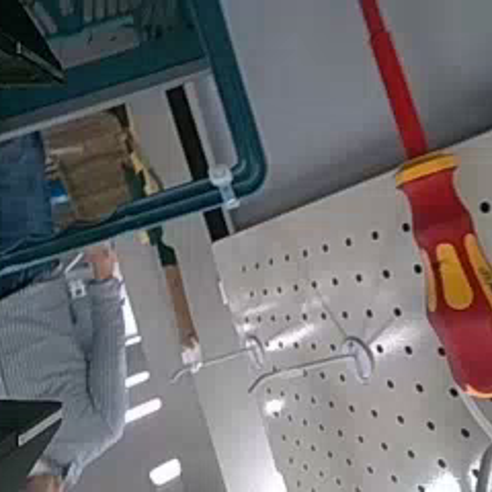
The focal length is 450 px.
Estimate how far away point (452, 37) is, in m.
0.269
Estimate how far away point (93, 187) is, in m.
1.866
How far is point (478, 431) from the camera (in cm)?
28.8
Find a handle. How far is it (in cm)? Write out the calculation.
Pixel: (470, 304)
Opposite edges: (426, 291), (489, 266)
Size in pixels = √((489 - 426)² + (291 - 266)²) = 68 px
Physical size ≈ 2.5 cm
Depth = focal length × physical size / size in pixels = 450 × 2.5 / 68 = 16.5 cm
